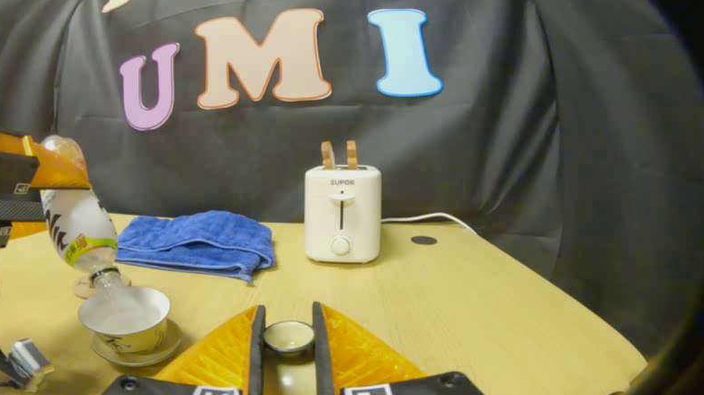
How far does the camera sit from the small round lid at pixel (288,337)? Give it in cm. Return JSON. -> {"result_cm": 12}
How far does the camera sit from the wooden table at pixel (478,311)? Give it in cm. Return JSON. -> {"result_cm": 33}
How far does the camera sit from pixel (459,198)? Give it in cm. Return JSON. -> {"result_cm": 71}
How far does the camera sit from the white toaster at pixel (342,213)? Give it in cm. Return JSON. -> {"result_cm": 47}
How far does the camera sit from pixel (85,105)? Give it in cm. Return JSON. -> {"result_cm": 67}
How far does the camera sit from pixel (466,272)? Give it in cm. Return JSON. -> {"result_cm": 45}
